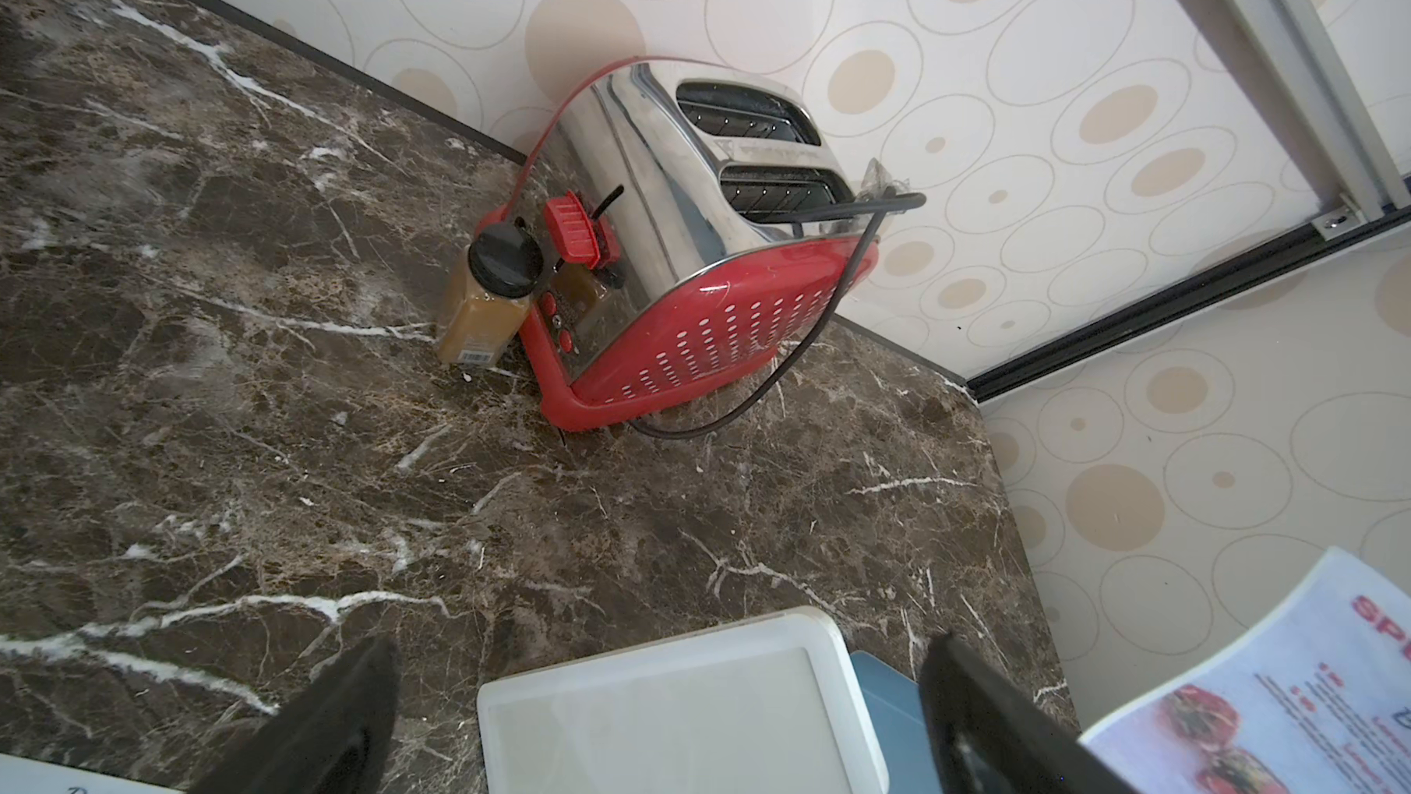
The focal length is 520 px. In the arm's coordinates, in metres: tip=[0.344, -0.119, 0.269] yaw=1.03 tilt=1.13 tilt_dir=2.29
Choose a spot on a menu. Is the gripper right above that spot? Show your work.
Menu: at (1268, 745)
Going straight down, the gripper lands at: (394, 706)
Gap right in the image ~ 0.192 m
Gap up in the image ~ -0.013 m
Image right, in the arm's axes = (cos(yaw), sin(yaw)) = (cos(1.03), sin(1.03)) = (0.515, 0.857)
Image up, in the arm's axes = (-sin(yaw), cos(yaw)) = (-0.857, 0.515)
Move = gap right * image right + gap up * image up = 0.192 * (0.515, 0.857) + (-0.013) * (-0.857, 0.515) = (0.110, 0.158) m
Target = tip + move = (0.344, -0.119) + (0.110, 0.158) = (0.454, 0.039) m
Length of the move = sqrt(0.110**2 + 0.158**2) = 0.193 m
Lined up (within 0.02 m)? 0.193 >= 0.02, so no
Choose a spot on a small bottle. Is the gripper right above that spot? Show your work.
Small bottle: at (494, 277)
Going straight down, the gripper lands at: (394, 706)
Gap right in the image ~ -0.014 m, ignoring height (the point only appears right of the landing spot because of the viewpoint)
Gap up in the image ~ 0.198 m
Image right, in the arm's axes = (cos(yaw), sin(yaw)) = (cos(1.03), sin(1.03)) = (0.515, 0.857)
Image up, in the arm's axes = (-sin(yaw), cos(yaw)) = (-0.857, 0.515)
Move = gap right * image right + gap up * image up = -0.014 * (0.515, 0.857) + 0.198 * (-0.857, 0.515) = (-0.177, 0.090) m
Target = tip + move = (0.344, -0.119) + (-0.177, 0.090) = (0.167, -0.029) m
Length of the move = sqrt((-0.177)**2 + 0.090**2) = 0.199 m
Lined up (within 0.02 m)? 0.199 >= 0.02, so no
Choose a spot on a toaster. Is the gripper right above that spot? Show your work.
Toaster: at (681, 170)
Going straight down, the gripper lands at: (394, 706)
Gap right in the image ~ 0.059 m
Gap up in the image ~ 0.243 m
Image right, in the arm's axes = (cos(yaw), sin(yaw)) = (cos(1.03), sin(1.03)) = (0.515, 0.857)
Image up, in the arm's axes = (-sin(yaw), cos(yaw)) = (-0.857, 0.515)
Move = gap right * image right + gap up * image up = 0.059 * (0.515, 0.857) + 0.243 * (-0.857, 0.515) = (-0.178, 0.176) m
Target = tip + move = (0.344, -0.119) + (-0.178, 0.176) = (0.166, 0.057) m
Length of the move = sqrt((-0.178)**2 + 0.176**2) = 0.250 m
Lined up (within 0.02 m)? 0.250 >= 0.02, so no
